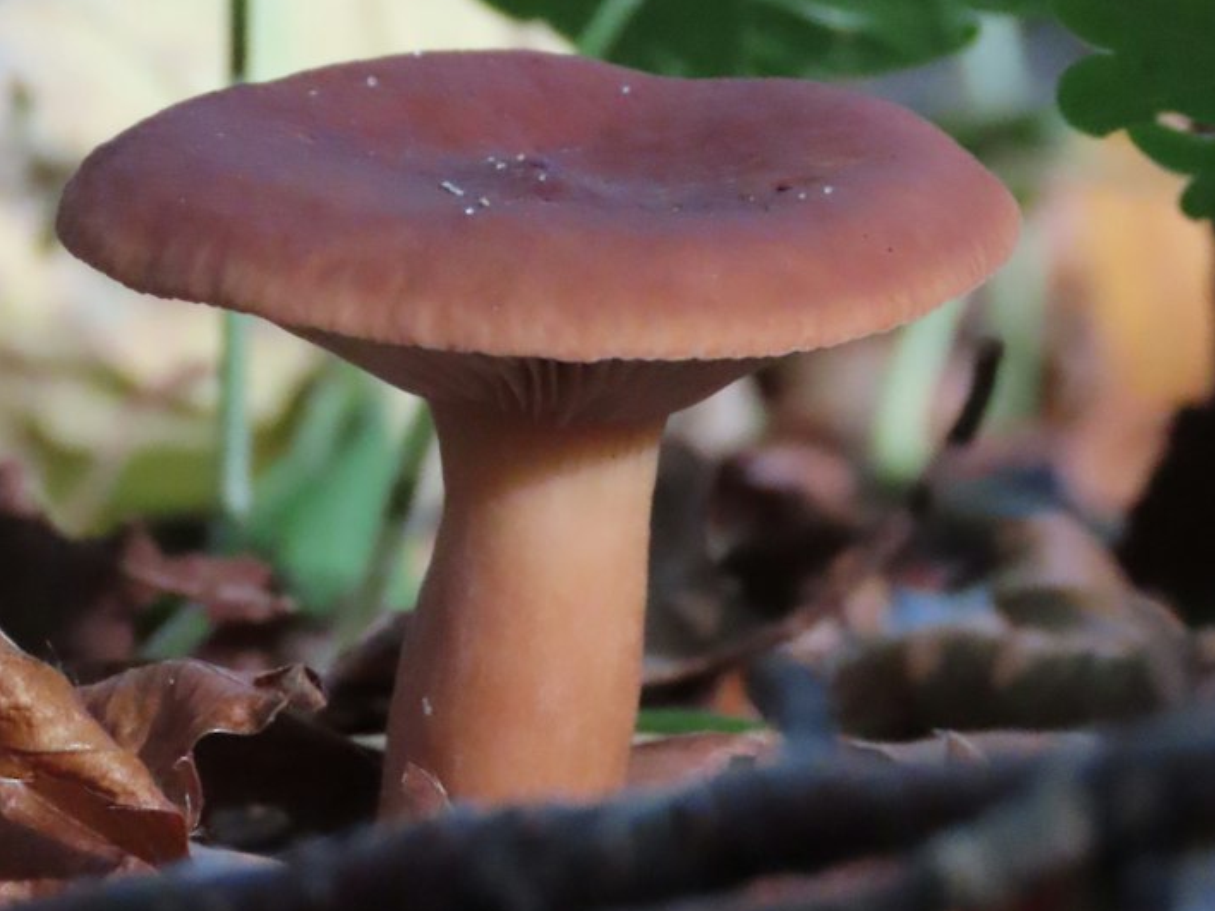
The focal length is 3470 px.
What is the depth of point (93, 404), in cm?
27.3
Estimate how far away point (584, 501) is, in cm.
18.7
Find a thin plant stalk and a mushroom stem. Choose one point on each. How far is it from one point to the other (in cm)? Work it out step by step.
Thin plant stalk: at (237, 69), depth ≈ 22.9 cm
Mushroom stem: at (525, 616), depth ≈ 18.6 cm
Offset across the image ≈ 3.5 cm
Depth offset = 22.9 - 18.6 = 4.3 cm
Distance = sqrt(offset across the image^2 + depth offset^2) = sqrt(3.5^2 + 4.3^2) = 5.5 cm
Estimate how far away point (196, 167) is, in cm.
16.9
